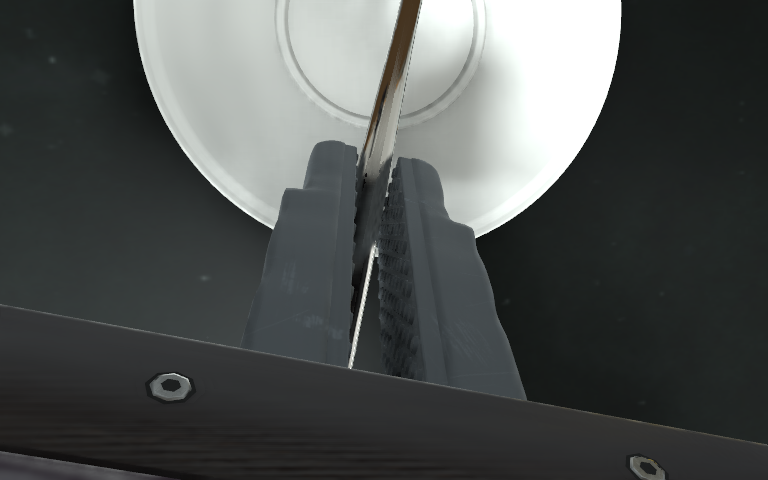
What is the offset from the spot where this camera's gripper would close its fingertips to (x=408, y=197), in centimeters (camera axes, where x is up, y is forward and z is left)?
(-0.3, -2.9, -1.0)

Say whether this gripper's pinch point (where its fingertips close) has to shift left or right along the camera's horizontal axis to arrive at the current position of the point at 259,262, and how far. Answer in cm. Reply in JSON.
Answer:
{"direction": "left", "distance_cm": 3.8}

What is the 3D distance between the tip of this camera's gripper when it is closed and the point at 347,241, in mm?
58

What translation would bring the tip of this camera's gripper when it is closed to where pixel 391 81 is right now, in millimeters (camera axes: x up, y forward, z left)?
(28, -8, -6)

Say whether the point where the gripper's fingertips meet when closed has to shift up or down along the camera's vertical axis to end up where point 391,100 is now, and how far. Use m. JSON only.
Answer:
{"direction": "up", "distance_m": 0.023}

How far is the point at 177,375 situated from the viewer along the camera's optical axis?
0.225 feet

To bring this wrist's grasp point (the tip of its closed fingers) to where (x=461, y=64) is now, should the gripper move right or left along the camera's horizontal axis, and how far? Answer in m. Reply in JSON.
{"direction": "right", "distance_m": 0.030}

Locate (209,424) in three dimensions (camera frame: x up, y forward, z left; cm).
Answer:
(-1.7, 6.4, 1.6)

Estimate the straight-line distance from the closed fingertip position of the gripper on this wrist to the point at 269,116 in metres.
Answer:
0.053

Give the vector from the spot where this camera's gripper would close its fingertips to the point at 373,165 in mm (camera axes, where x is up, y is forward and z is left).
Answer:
(7, -4, -2)

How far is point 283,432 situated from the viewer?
0.215 feet

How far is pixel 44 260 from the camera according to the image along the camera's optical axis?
0.747ft

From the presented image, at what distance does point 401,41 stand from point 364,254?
0.056 meters

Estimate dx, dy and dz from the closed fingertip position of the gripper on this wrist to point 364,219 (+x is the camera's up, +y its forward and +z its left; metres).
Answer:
(-0.008, -0.002, 0.001)

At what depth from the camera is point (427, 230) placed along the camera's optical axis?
0.141 meters

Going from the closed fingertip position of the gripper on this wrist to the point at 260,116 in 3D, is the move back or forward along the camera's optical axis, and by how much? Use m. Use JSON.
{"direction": "forward", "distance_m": 0.032}

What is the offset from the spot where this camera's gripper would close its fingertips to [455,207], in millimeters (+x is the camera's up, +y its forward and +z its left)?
(-3, 38, -28)

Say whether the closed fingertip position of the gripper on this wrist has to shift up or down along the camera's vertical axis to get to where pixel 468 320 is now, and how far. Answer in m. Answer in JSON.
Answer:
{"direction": "down", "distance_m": 0.026}
